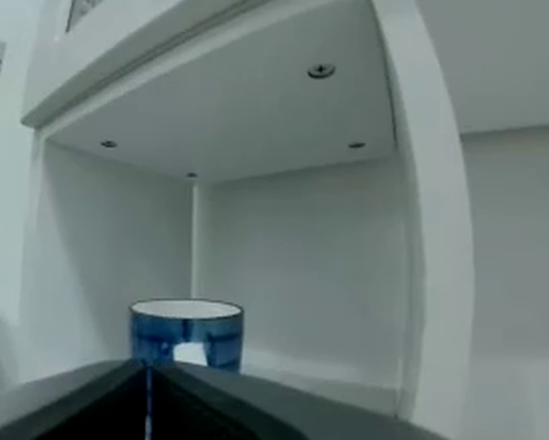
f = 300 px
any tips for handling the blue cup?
Grip it gently around the sides and keep it level in case there's something in it.
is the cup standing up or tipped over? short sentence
It's standing upright with its rim facing up.
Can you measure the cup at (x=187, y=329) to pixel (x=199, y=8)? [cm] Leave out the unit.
17.1
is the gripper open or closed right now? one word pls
Closed
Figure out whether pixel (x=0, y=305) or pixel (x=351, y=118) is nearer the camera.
pixel (x=351, y=118)
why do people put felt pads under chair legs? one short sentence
They keep the legs from scratching the floor and cut down on noise.
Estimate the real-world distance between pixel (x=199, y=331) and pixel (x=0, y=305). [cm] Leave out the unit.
107.6
